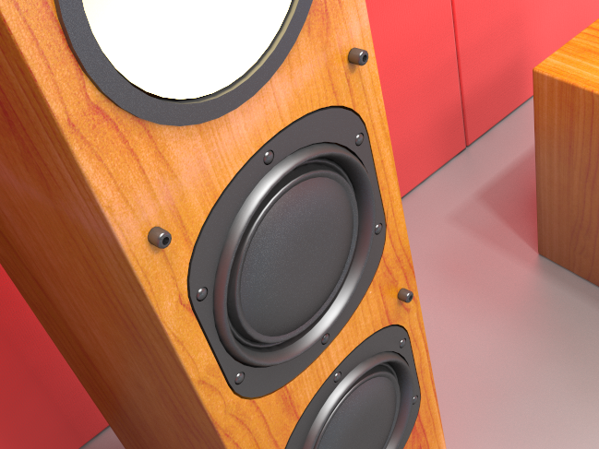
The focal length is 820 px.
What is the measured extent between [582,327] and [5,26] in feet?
3.55

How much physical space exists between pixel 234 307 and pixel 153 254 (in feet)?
0.27

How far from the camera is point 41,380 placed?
1.14m

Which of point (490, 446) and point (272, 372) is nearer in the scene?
point (272, 372)

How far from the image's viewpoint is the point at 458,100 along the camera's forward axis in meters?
1.47

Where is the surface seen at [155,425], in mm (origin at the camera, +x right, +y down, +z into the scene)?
(-109, 153, 618)

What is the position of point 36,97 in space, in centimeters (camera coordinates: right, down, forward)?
(-11, -5, 33)

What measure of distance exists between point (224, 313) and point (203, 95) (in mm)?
129

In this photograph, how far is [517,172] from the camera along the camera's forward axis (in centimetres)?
148

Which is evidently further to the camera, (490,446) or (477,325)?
(477,325)

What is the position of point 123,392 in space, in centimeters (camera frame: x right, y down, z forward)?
(-13, 13, 62)

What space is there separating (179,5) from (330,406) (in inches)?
12.6

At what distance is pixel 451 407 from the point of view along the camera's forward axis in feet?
3.86

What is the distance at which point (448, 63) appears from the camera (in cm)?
141

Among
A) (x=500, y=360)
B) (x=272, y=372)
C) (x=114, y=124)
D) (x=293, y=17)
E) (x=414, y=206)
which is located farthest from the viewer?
(x=414, y=206)

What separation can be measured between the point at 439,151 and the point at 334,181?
1.03m

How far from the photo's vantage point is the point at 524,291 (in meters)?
1.29

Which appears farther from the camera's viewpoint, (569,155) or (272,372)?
(569,155)

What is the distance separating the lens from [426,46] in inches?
53.3

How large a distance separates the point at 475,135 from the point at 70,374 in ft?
2.81

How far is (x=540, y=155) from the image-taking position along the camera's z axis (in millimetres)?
1188

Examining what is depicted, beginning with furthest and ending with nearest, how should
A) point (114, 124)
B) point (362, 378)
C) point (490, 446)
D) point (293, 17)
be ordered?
point (490, 446), point (362, 378), point (293, 17), point (114, 124)

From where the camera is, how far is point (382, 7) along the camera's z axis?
125 cm
